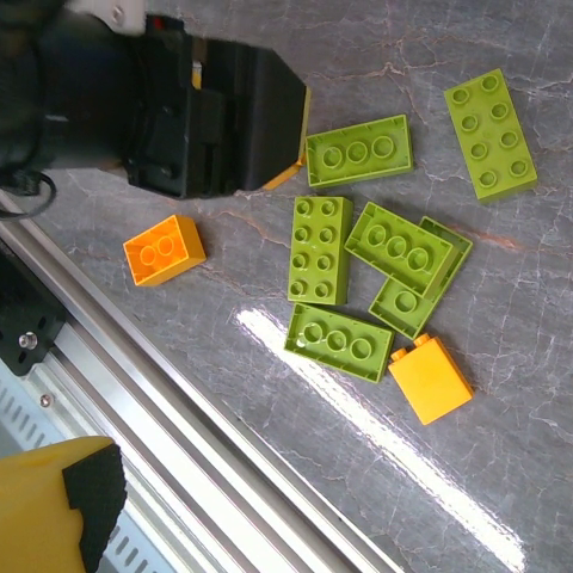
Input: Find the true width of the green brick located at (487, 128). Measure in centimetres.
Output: 3.1 centimetres
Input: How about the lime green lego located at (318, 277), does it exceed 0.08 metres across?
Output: no
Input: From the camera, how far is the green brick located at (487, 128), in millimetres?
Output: 247 millimetres
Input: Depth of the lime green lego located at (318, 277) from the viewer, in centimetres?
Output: 27.7 centimetres
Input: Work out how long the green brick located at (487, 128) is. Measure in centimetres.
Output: 6.5 centimetres
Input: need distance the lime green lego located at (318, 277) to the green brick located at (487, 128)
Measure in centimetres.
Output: 12.5 centimetres
